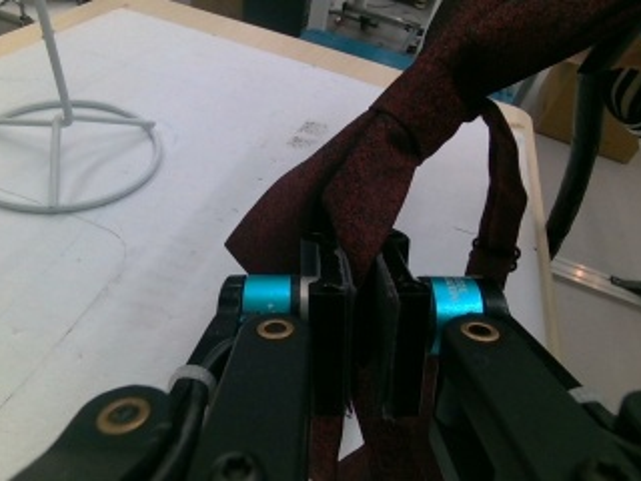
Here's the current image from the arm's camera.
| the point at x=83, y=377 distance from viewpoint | 207 mm. |
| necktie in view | Yes. |
